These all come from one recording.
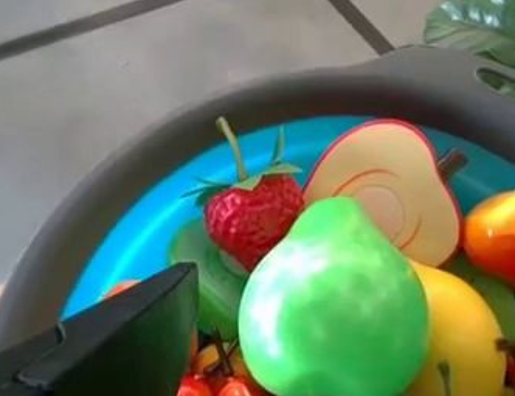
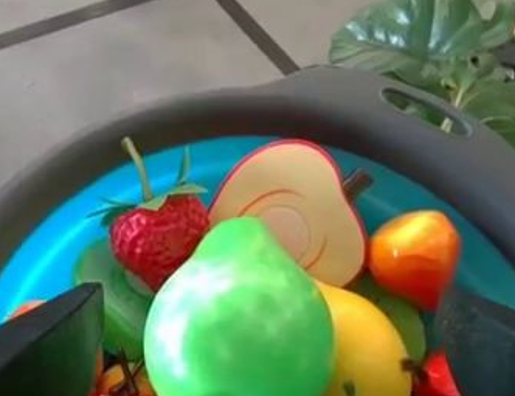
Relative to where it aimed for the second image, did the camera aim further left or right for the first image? left
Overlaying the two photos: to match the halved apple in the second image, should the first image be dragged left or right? left
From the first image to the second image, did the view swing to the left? no
